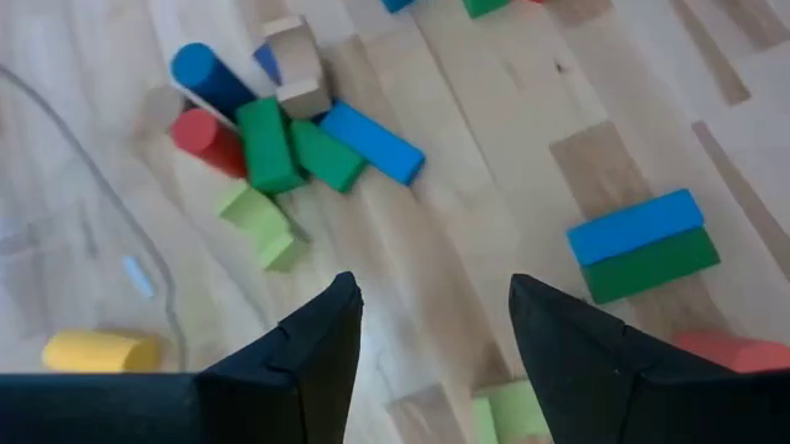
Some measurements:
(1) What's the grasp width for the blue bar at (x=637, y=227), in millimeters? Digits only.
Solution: 25
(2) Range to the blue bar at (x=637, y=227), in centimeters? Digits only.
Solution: 24.7
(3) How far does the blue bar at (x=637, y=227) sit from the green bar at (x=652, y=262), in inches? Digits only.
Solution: 0.9
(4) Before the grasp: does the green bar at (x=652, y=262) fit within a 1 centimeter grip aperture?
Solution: no
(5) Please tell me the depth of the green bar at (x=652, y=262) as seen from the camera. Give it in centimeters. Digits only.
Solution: 24.3
